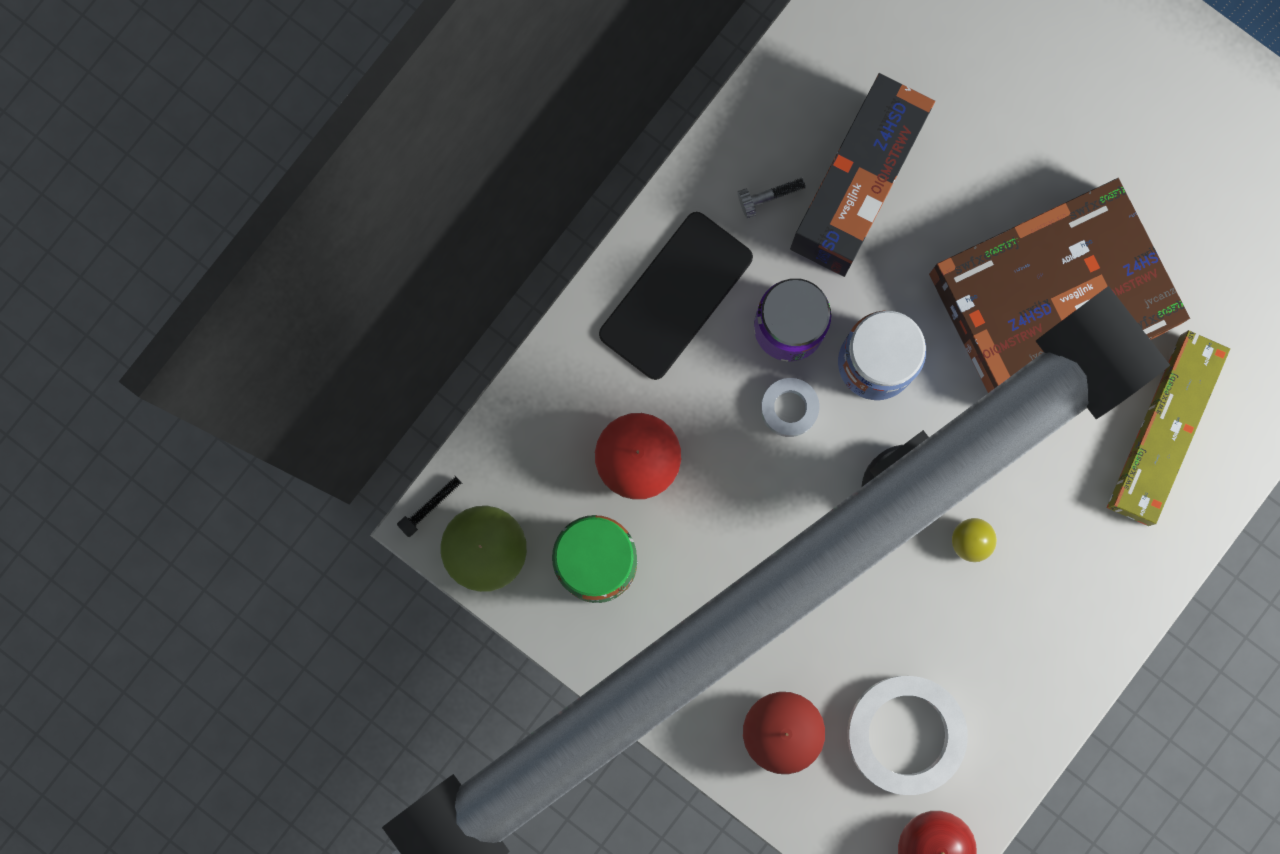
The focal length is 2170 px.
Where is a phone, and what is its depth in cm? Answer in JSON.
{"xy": [675, 295], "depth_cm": 213.1}
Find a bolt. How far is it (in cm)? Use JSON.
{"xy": [766, 196], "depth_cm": 212.9}
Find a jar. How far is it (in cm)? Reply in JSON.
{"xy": [792, 319], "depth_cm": 204.1}
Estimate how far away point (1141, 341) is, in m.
1.46
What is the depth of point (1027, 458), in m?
2.12
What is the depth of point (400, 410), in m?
2.73
